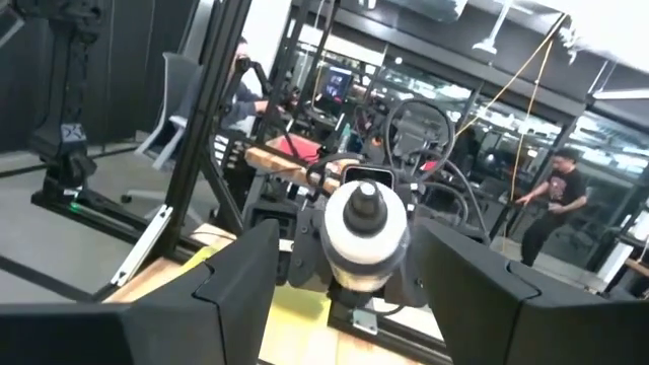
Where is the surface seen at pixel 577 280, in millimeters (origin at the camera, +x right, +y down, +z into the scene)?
(3224, 1269, 4142)

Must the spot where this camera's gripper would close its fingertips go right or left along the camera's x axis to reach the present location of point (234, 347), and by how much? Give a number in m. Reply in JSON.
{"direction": "left", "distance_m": 0.029}

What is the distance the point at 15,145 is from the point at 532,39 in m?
4.937

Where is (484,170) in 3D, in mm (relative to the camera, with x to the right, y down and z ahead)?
(2113, -126, 4324)

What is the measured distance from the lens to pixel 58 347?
0.036 meters

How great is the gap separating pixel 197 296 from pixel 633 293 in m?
4.395

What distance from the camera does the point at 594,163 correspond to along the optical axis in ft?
13.336

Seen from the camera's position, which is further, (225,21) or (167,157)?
(167,157)

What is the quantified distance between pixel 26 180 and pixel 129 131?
1.253 metres

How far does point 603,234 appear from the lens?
417.6cm

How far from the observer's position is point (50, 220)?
191.4 centimetres

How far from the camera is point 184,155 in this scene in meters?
0.584

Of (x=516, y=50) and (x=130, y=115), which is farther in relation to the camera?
(x=516, y=50)

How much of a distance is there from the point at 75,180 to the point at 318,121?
225.3 cm

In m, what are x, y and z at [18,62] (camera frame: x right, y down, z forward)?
(-2.053, -0.795, 2.205)

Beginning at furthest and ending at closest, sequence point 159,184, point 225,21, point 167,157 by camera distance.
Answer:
point 159,184 → point 167,157 → point 225,21

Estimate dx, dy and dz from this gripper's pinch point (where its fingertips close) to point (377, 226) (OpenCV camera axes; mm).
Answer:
(7, -3, 0)

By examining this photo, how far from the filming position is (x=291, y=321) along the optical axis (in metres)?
0.603

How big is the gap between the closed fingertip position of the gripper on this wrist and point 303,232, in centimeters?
13.6

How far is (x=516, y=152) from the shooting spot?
421.4 centimetres

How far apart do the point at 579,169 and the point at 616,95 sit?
93.4cm

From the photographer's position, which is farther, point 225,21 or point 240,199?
point 240,199

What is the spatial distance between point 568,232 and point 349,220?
5396 mm

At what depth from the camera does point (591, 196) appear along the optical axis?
4140 millimetres

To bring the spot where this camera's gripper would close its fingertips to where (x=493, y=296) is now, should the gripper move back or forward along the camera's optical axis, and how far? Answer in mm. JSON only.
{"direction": "back", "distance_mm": 44}

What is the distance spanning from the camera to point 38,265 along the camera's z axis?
157.8cm

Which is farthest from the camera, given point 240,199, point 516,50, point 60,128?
point 516,50
